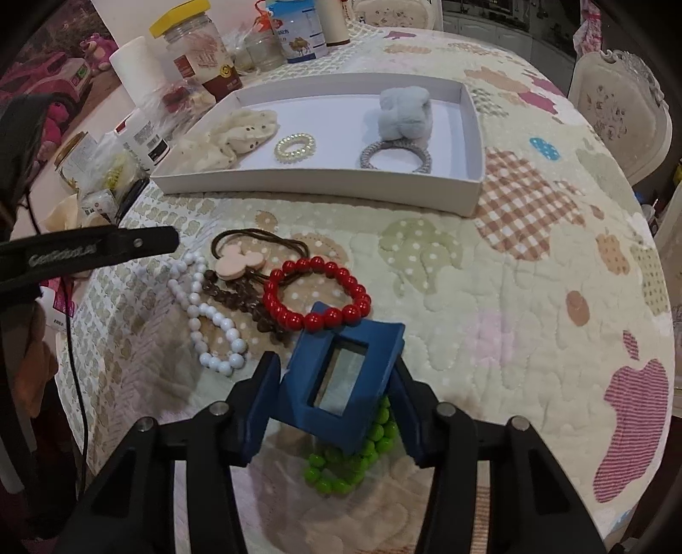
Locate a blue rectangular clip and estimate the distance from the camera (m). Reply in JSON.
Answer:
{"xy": [345, 379], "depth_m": 0.123}

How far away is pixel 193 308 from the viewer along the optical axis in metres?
0.17

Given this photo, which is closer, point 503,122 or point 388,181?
point 388,181

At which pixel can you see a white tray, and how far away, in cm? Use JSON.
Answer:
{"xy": [324, 186], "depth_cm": 18.4}

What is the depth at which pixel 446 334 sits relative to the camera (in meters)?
0.14

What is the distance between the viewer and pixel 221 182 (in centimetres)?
21.1

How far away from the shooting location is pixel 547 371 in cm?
11.1

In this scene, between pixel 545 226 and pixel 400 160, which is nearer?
pixel 545 226

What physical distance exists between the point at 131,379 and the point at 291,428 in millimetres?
152

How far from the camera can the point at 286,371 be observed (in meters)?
0.12

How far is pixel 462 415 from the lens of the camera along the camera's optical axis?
68 mm

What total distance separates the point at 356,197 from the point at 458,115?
0.18 metres

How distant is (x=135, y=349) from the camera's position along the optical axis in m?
0.18

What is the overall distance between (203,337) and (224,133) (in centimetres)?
20.9

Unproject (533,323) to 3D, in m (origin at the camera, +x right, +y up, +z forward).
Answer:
(0.128, -0.020, 0.125)

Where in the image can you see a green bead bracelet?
(354, 456)

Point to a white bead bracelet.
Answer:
(205, 315)

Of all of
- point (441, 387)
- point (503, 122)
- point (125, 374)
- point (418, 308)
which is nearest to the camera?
point (441, 387)

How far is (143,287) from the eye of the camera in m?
0.20

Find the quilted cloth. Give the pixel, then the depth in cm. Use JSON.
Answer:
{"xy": [533, 277], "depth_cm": 13.6}

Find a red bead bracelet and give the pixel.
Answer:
(318, 294)

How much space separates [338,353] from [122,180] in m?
0.42

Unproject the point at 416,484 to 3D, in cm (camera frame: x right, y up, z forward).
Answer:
(4.7, -10.3, 10.6)
